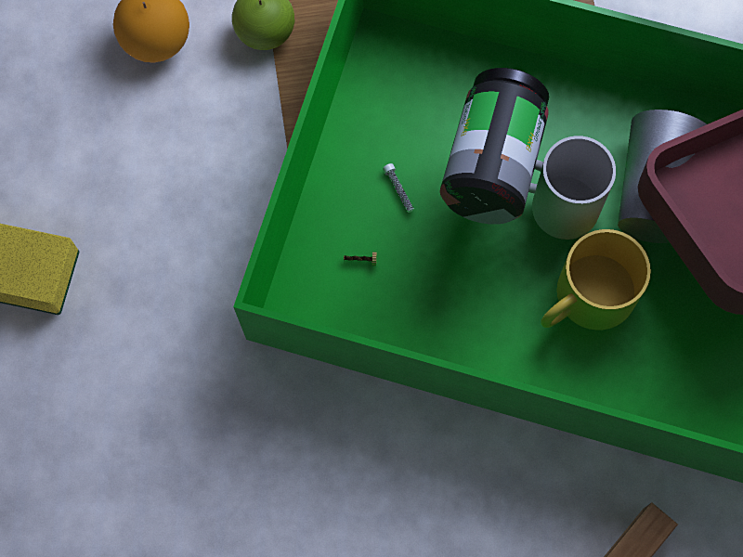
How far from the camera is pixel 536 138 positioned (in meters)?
1.27

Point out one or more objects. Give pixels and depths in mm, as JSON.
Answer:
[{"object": "mug", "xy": [600, 279], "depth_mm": 1376}]

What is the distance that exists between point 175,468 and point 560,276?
43.0 cm

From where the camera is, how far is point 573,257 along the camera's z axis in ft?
4.45

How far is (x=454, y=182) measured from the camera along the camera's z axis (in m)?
1.25

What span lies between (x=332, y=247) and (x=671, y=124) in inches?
14.35

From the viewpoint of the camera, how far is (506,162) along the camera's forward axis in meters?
1.24

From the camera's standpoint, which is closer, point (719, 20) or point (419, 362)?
point (419, 362)

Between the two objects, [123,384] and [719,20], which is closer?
[123,384]

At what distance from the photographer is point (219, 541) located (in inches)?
51.61

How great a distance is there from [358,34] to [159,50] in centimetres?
21.8

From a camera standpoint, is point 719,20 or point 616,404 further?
point 719,20

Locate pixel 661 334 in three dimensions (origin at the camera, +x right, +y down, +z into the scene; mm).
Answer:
(294, 57, 1362)

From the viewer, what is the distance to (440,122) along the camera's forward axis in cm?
143.5

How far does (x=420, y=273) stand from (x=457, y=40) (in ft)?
0.89

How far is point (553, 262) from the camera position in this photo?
138.6 cm

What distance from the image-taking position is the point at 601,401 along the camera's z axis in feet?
4.40

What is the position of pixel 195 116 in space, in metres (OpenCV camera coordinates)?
(-0.189, -0.174, 1.446)
